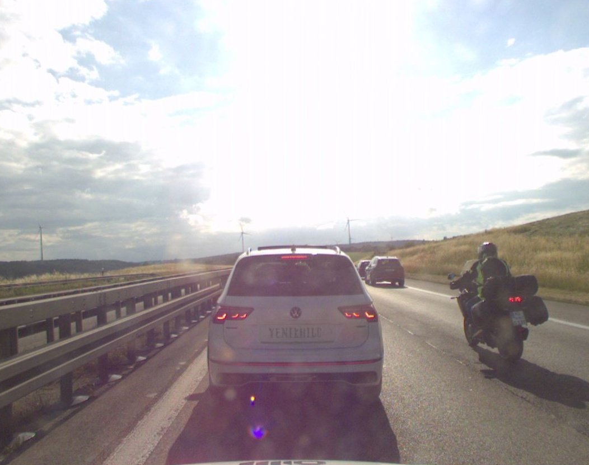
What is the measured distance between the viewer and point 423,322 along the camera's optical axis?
12.4 m

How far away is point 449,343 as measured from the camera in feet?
31.2

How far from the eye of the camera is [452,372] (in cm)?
707

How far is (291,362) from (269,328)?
0.38 meters

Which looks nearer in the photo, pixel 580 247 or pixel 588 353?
pixel 588 353

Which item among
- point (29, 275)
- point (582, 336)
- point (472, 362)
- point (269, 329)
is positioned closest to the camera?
point (269, 329)

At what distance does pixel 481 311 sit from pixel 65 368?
5718mm

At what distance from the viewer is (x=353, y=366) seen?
5079 millimetres

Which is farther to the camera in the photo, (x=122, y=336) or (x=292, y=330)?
(x=122, y=336)

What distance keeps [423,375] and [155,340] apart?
608cm

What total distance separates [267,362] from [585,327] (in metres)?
9.21

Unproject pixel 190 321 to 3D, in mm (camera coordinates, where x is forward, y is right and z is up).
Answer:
(14143, -2815, -2323)

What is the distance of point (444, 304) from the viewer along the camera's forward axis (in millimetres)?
17781

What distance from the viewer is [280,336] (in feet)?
17.4

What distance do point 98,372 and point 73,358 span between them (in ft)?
9.34

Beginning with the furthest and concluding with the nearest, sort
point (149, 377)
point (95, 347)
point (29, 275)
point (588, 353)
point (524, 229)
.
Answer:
point (524, 229) > point (29, 275) > point (588, 353) > point (149, 377) > point (95, 347)

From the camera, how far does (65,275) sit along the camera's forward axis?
40.6 m

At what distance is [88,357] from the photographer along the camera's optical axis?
568 cm

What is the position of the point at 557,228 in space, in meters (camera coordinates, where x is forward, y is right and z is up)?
(72.36, 34.00, 0.51)

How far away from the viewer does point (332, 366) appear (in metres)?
5.04

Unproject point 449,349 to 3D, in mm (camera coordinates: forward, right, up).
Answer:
(8863, 2474, -1884)

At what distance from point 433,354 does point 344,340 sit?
150 inches

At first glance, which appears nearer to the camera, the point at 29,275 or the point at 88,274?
the point at 29,275
